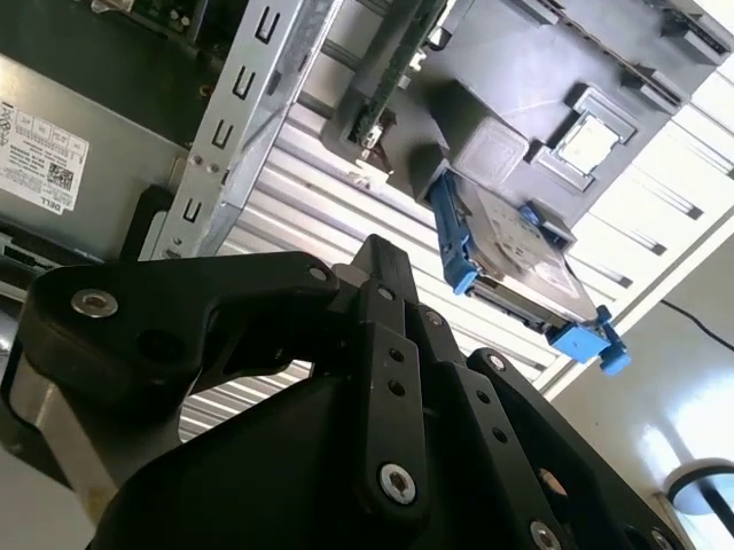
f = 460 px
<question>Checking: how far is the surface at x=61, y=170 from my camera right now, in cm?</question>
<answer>20.3 cm</answer>
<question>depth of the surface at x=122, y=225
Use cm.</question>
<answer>21.7 cm</answer>
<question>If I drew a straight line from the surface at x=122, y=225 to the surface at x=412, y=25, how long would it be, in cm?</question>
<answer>19.9 cm</answer>
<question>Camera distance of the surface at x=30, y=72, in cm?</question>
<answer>18.2 cm</answer>
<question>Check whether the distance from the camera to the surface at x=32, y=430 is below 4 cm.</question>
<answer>No</answer>
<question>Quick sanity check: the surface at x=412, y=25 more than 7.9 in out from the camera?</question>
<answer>Yes</answer>
